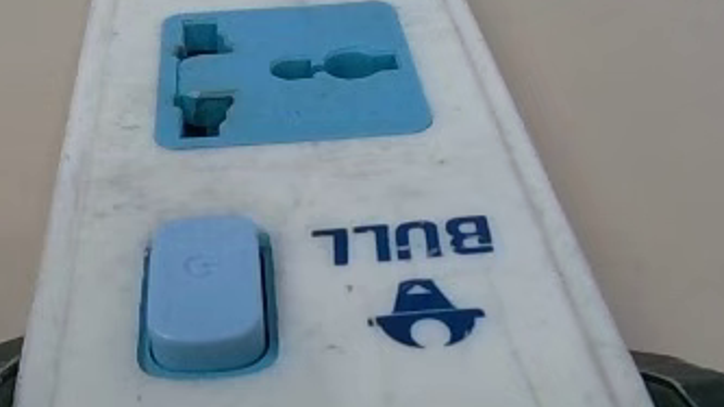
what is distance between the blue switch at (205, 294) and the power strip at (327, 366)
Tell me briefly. Straight line: 0.013 metres.
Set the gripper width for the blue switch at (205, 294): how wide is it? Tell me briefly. Roughly 0.011 metres.
